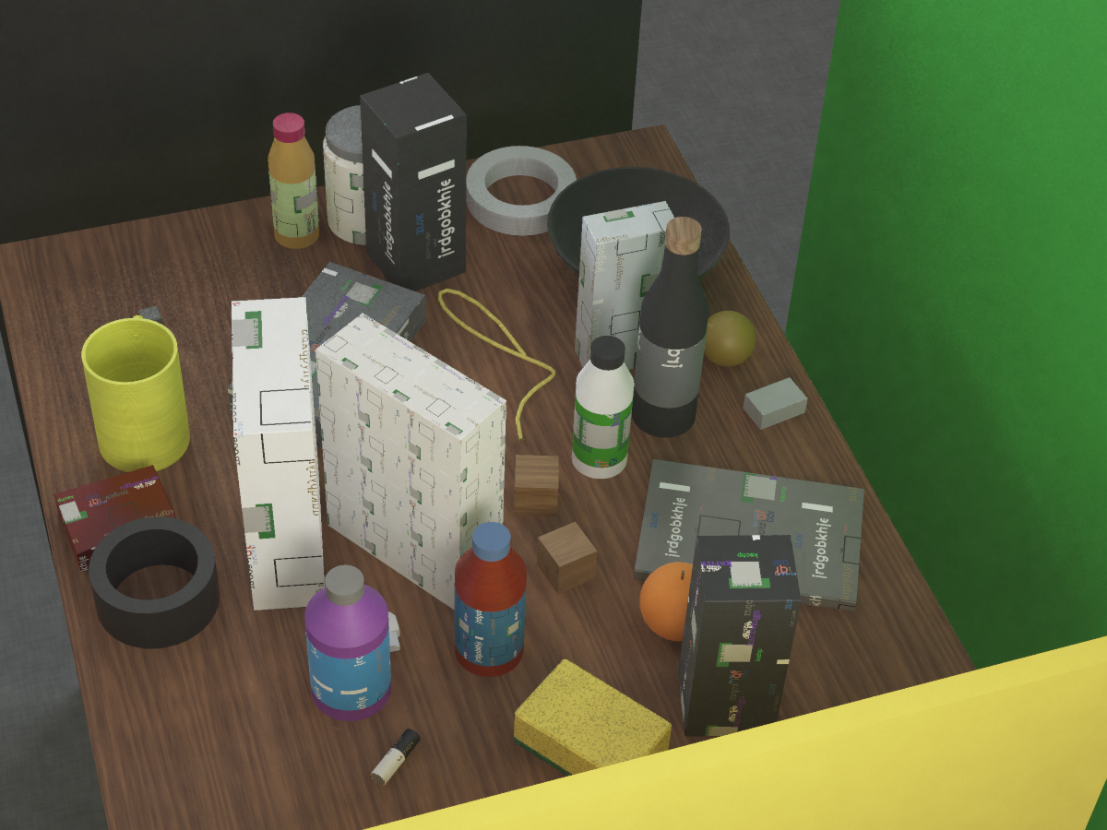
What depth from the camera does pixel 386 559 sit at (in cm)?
174.3

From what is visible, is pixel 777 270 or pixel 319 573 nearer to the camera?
pixel 319 573

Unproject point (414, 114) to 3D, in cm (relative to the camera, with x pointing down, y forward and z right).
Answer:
(-27.7, 186.1, -12.8)

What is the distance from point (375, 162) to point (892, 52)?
0.551m

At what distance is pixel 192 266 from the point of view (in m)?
2.001

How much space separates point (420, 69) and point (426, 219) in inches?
12.13

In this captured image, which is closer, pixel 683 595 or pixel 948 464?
pixel 683 595

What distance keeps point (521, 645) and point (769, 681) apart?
0.215 m

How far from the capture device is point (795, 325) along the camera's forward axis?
8.115 ft

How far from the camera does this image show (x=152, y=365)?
1823 millimetres

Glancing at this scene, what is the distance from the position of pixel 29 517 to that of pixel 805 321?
4.044ft

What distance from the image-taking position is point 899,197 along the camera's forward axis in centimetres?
211.2

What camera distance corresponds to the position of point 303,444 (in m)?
1.568

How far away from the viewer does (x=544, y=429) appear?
1.867 m

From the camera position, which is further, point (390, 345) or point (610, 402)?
point (610, 402)

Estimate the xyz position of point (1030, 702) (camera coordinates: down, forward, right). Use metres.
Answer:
(0.201, 1.411, 0.334)

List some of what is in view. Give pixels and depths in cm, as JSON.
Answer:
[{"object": "bottle", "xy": [672, 337], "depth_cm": 177.1}]

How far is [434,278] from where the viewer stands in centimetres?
198.8
